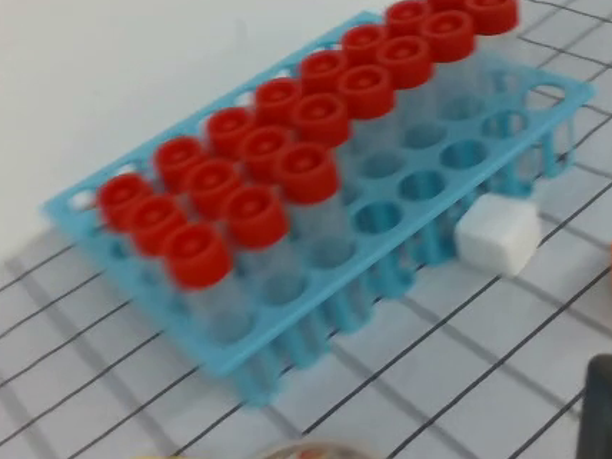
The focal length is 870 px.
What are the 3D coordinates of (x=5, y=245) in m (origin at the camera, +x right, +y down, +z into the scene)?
(-0.208, 0.011, 0.611)

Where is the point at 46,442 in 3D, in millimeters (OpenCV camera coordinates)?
(-137, 113, 472)

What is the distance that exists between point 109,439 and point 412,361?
163 mm

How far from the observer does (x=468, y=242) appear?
0.48 m

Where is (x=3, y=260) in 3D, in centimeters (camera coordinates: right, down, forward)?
(-20.9, 2.2, 61.4)

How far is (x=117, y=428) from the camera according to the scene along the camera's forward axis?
0.47 meters

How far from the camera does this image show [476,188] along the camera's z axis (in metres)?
0.50

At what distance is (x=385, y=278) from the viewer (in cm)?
47.7

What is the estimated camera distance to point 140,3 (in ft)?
1.99

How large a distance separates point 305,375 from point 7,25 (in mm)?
293

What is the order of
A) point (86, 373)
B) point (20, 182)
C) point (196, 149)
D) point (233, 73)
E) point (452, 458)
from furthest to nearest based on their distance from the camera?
point (233, 73), point (20, 182), point (86, 373), point (196, 149), point (452, 458)

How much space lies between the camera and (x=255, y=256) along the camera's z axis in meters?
0.41

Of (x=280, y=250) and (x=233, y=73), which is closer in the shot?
(x=280, y=250)

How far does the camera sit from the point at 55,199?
0.56 m

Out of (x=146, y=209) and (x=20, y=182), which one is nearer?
(x=146, y=209)

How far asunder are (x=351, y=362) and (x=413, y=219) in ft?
0.27

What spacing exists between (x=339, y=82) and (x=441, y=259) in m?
0.12

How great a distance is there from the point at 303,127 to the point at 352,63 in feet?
0.25

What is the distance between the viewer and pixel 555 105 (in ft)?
1.73

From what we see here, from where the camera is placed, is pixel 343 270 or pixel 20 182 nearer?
pixel 343 270

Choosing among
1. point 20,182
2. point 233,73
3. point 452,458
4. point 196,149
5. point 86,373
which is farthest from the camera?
point 233,73

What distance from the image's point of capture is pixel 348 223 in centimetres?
44.2

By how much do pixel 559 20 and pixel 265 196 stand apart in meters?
0.40
